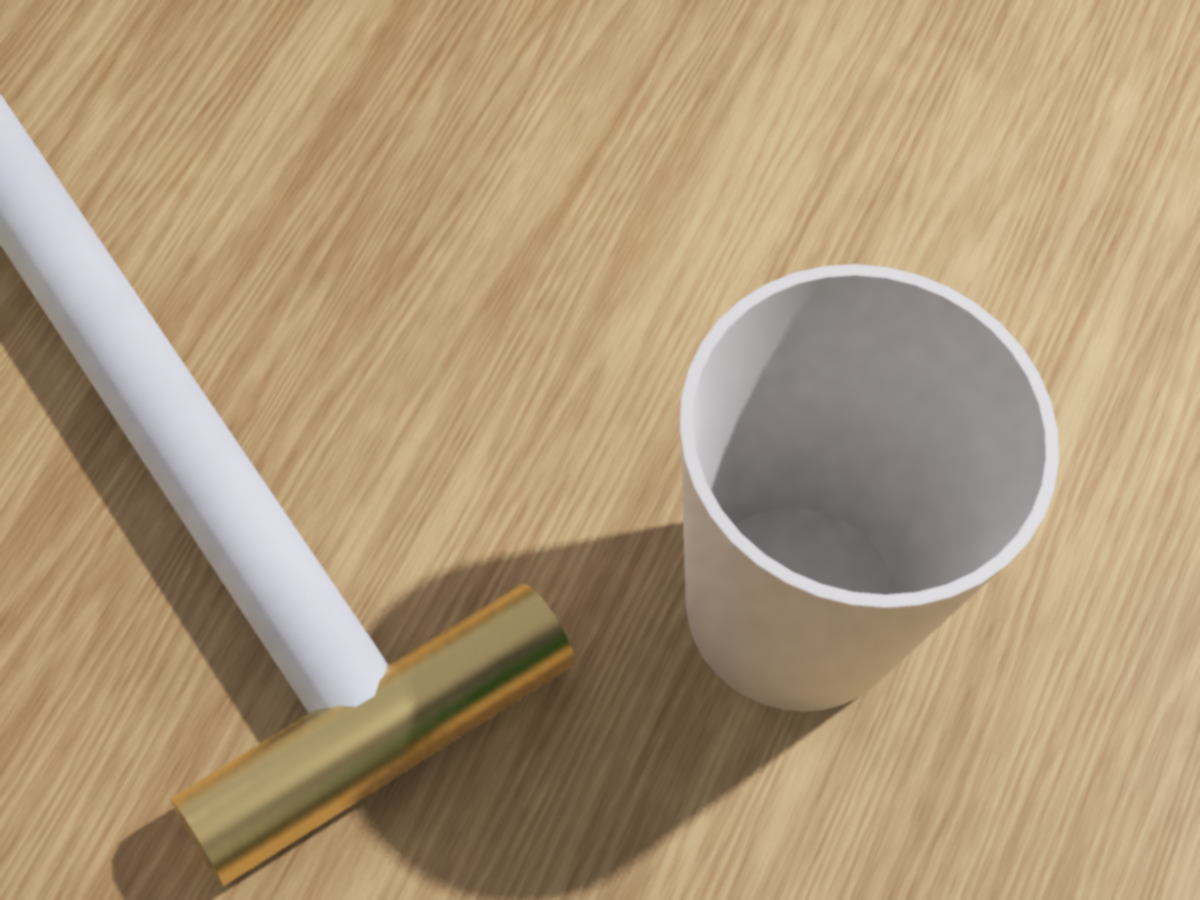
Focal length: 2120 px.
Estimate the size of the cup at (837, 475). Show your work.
True size ≈ 8.8 cm
Endpoints: (708, 334), (958, 607)
Size in the image = sqrt((958 - 708)^2 + (607 - 334)^2) = 370 px
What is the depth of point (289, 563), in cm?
57.5
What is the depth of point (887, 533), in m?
0.603
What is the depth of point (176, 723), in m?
0.579
